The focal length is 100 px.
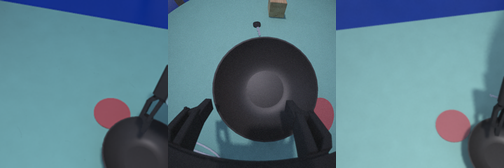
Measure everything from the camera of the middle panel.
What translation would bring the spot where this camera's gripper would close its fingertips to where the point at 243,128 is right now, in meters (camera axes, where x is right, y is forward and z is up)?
(-0.009, 0.027, -0.044)

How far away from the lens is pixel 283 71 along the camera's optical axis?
190 millimetres

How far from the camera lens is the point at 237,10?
0.763 ft

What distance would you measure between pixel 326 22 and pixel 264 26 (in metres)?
0.210

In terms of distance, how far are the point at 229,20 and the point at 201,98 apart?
0.675 ft

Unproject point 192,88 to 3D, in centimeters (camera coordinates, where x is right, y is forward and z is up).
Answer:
(-13.5, 20.3, -1.1)

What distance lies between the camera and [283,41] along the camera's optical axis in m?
0.157

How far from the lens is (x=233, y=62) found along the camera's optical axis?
176 millimetres

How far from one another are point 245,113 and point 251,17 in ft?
0.759

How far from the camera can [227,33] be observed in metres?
0.220

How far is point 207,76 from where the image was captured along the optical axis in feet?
0.672

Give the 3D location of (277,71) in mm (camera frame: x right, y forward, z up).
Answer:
(50, 193, 25)

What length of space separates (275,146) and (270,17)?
0.304 meters

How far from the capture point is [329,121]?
17.0 centimetres

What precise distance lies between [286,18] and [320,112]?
0.808 feet

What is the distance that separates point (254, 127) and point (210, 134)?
0.335ft

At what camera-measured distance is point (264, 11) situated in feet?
0.745

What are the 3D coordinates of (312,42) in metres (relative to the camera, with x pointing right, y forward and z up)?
(0.150, 0.205, 0.103)

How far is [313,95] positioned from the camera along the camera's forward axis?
0.145m
